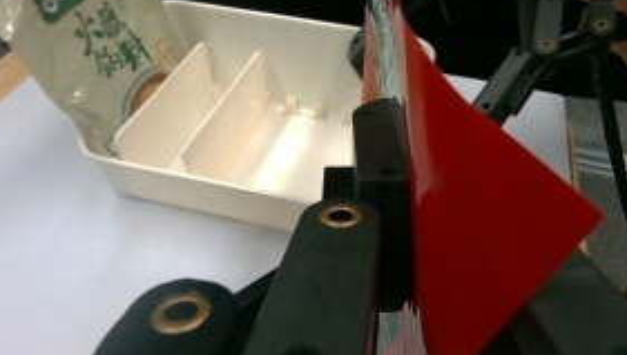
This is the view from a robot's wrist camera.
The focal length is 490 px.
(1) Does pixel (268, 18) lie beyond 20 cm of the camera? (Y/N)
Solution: Y
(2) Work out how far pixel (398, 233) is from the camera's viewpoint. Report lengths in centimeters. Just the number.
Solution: 8.6
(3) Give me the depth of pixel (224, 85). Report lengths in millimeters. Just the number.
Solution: 437
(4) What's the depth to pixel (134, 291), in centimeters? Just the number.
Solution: 33.0
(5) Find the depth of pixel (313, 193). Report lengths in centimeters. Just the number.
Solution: 37.5
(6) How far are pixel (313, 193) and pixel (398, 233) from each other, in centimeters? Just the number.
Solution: 28.9
